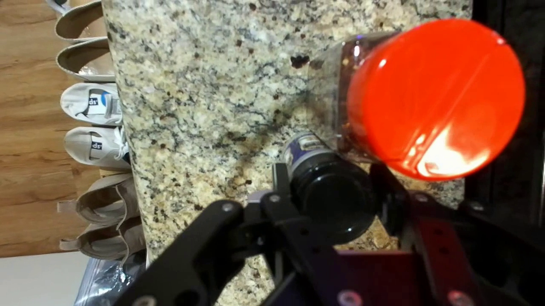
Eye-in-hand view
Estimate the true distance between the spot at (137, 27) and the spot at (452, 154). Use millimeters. 227
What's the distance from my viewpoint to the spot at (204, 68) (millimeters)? 242
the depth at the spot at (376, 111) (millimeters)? 108
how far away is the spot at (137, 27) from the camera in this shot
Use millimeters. 234
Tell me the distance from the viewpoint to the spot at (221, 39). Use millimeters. 238
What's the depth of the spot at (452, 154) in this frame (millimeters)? 111
